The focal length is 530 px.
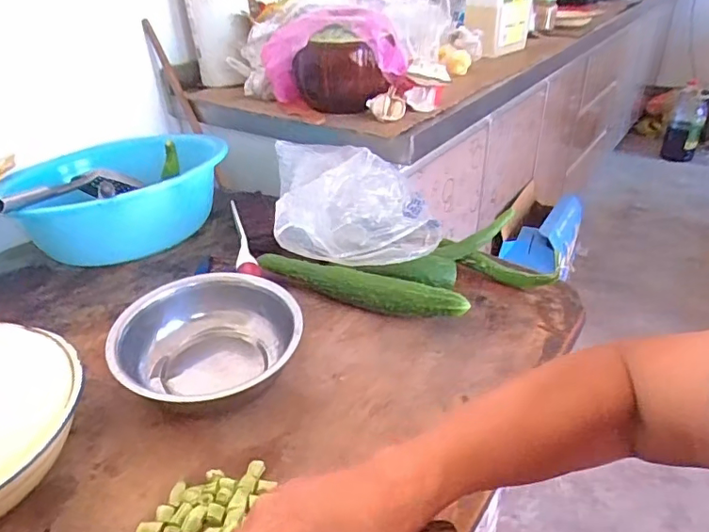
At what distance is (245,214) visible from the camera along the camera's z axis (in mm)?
846

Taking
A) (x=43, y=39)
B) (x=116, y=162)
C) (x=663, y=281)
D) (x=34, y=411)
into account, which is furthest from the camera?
(x=663, y=281)

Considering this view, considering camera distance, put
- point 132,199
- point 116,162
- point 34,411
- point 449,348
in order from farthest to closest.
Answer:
point 116,162 → point 132,199 → point 449,348 → point 34,411

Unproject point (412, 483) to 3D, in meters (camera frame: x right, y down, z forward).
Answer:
(0.032, 0.119, 0.291)

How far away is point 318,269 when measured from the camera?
69.1 centimetres

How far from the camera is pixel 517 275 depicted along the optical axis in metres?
0.717

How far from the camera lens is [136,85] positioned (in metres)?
1.291

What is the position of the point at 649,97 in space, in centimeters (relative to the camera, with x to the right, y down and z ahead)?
(136.2, -77.9, 253.4)

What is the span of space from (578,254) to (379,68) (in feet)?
4.339

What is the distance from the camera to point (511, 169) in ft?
4.632

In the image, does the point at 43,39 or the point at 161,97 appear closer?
the point at 161,97

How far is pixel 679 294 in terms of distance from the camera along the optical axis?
1814mm

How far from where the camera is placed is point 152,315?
594mm

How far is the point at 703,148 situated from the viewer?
2.451m

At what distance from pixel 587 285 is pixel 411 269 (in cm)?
138.1

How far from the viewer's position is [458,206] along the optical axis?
1.239m

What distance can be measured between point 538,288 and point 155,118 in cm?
97.3

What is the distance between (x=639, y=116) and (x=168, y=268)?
249.6 cm

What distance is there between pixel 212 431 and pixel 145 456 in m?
0.065

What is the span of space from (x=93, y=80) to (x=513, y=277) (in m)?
1.220

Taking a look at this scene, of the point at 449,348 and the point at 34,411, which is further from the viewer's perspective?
the point at 449,348

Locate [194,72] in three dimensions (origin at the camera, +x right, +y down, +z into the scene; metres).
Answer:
(-0.368, -0.445, 1.222)
